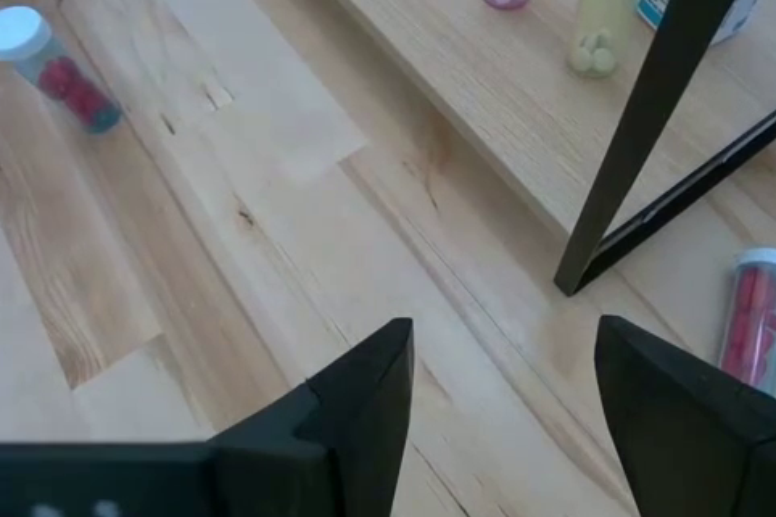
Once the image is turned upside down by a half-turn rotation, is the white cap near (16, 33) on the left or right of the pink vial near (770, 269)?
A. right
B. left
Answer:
A.
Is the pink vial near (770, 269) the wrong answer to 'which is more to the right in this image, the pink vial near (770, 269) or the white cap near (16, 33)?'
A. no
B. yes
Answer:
A.
